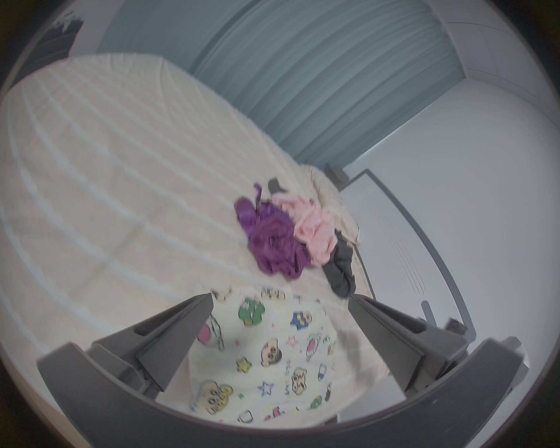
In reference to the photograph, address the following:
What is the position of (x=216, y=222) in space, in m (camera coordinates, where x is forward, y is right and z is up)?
(0.300, -0.130, 0.003)

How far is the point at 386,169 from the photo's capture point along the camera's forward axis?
112.5 cm

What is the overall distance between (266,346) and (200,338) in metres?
0.104

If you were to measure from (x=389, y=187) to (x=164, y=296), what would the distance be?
1400mm

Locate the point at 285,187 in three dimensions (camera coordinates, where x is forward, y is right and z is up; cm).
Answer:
(68.3, 3.0, 17.0)

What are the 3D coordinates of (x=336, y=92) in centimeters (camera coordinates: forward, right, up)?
(102.1, 50.1, 116.2)

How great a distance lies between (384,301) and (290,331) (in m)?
0.745

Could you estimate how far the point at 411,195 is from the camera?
2.780ft

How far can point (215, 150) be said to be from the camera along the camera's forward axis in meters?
0.437

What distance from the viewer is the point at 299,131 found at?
1291 mm

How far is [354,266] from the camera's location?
2.716 ft

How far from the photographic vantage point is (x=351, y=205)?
3.985 ft

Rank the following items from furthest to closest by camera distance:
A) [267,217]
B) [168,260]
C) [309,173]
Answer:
[309,173] > [267,217] > [168,260]

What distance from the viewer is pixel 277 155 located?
884 millimetres

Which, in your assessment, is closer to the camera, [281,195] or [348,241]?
[281,195]

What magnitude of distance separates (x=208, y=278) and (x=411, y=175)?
140.4 centimetres

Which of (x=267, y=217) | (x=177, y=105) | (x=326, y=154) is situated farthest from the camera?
(x=326, y=154)

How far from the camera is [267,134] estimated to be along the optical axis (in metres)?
1.295

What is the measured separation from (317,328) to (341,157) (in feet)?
5.480

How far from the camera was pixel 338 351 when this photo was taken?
33.0cm

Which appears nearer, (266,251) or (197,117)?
(266,251)

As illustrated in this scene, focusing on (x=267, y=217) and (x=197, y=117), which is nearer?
(x=267, y=217)

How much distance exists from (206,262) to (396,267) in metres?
0.958
